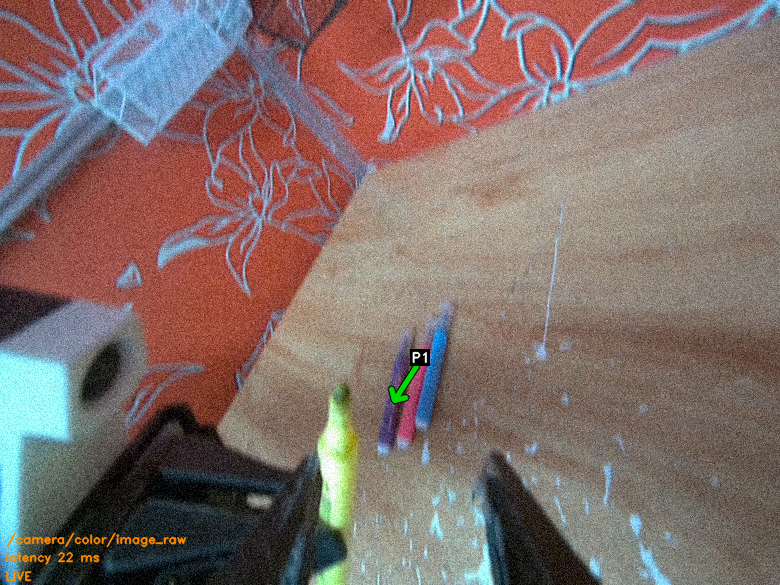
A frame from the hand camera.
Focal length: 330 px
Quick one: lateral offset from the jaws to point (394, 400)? left: 0.6 cm
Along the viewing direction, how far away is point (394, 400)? 36.0 cm
